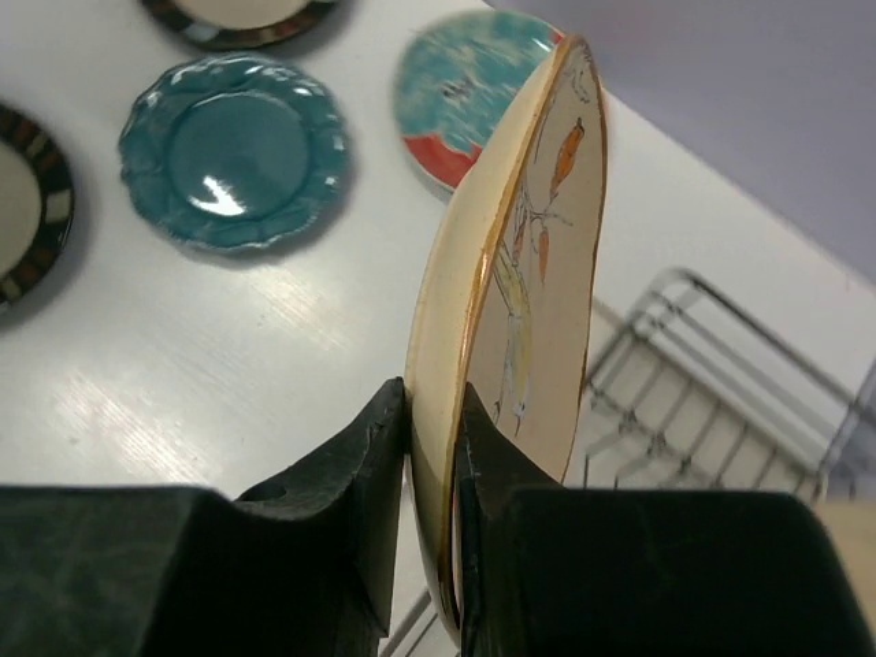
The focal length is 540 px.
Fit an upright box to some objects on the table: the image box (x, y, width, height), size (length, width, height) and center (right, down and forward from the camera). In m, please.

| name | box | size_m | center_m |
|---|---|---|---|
| teal scalloped plate | [119, 53, 230, 199] | [0.195, 0.193, 0.022] | [-0.187, -0.164, 0.505] |

